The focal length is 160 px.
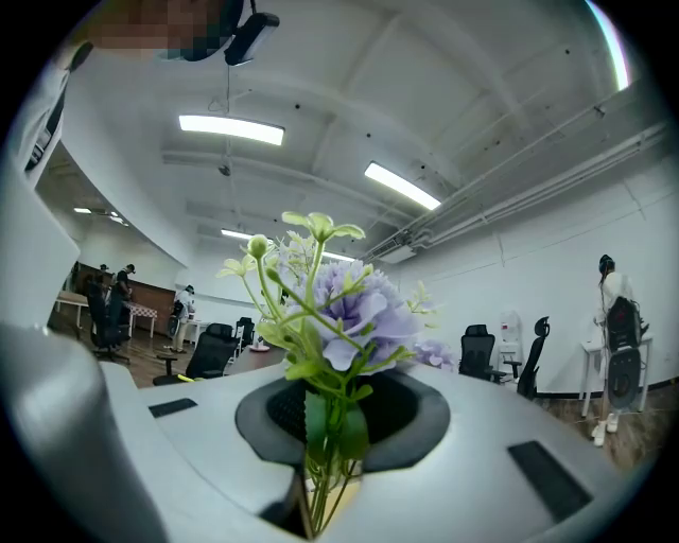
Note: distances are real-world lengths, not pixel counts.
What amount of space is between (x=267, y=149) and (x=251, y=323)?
4473 millimetres

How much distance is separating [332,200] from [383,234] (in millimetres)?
1936

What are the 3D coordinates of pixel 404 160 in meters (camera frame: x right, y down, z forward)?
(1.108, -1.990, 2.389)

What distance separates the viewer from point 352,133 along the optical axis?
203.3 cm

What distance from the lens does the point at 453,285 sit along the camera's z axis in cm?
305.6

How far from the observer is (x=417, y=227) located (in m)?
3.500

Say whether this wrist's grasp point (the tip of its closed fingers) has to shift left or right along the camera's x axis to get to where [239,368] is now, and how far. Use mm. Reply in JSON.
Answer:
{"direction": "left", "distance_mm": 773}

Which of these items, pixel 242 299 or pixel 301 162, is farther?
pixel 242 299

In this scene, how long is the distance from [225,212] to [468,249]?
5851 millimetres

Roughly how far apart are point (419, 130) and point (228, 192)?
3912 mm

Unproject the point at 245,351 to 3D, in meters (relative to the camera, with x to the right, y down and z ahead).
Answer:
(-1.094, 0.888, 1.578)

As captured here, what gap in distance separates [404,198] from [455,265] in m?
1.837

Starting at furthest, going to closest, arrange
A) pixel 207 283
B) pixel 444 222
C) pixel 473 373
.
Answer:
pixel 207 283
pixel 444 222
pixel 473 373

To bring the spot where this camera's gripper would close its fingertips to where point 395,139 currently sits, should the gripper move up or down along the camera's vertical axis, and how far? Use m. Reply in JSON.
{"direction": "up", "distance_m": 2.185}

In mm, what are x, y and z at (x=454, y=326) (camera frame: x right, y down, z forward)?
(2304, 1069, 2818)

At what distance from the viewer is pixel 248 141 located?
205.2 centimetres

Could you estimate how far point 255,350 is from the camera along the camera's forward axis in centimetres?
168.1

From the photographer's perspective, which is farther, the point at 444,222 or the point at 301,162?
the point at 444,222

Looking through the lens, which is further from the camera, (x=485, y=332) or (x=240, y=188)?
(x=240, y=188)

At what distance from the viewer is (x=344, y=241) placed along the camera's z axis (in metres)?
4.859

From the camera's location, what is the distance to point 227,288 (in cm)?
444.8

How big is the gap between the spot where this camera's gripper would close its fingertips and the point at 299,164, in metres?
3.320

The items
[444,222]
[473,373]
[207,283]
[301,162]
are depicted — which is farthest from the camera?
[207,283]

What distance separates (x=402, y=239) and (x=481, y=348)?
2.845 m

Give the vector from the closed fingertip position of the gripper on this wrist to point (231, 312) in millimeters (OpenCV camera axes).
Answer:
(-3395, 1143, 4267)

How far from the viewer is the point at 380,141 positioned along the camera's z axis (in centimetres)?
212.6

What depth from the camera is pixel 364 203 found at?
3.402 m
